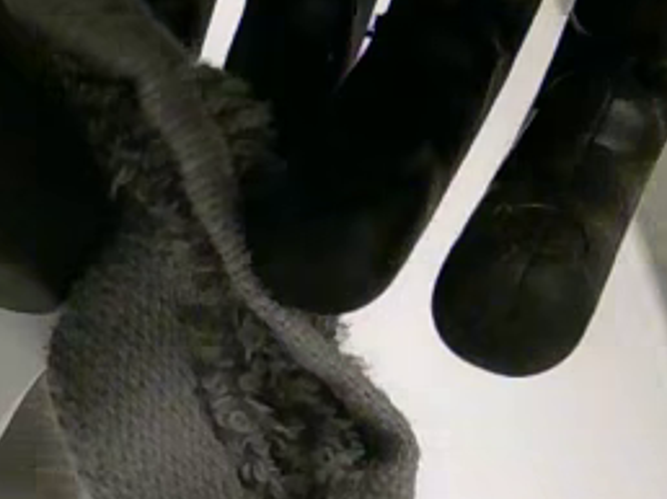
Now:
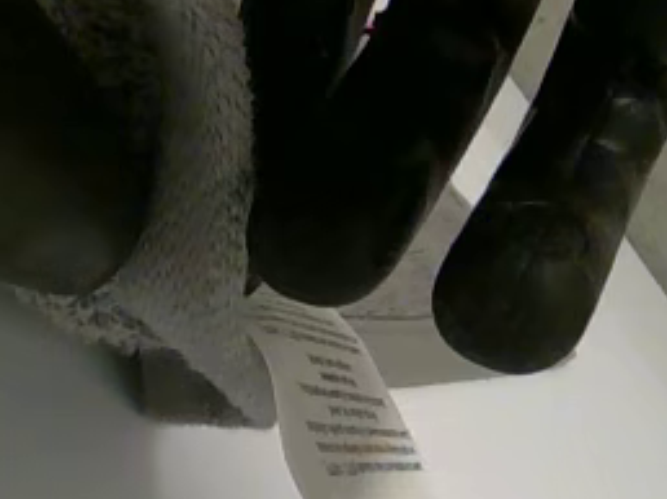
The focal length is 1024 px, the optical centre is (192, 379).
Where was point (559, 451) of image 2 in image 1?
out of view
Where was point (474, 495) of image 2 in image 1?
out of view
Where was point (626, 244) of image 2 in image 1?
out of view
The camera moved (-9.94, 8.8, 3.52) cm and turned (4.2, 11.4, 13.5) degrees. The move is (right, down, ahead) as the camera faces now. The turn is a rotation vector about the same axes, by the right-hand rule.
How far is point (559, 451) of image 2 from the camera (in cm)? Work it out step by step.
Same point in image 1: out of view, so can't triangulate
Estimated depth ≈ 36.1 cm
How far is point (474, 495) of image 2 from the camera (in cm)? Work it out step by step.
Same point in image 1: out of view, so can't triangulate
Estimated depth ≈ 29.2 cm
